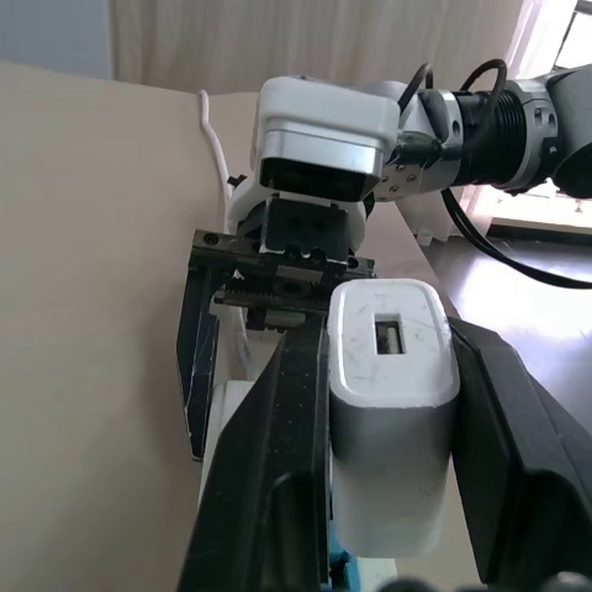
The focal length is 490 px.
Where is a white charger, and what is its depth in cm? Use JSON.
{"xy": [392, 424], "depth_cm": 7.9}
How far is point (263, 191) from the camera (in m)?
0.206
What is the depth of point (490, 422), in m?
0.066
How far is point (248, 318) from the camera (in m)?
0.228
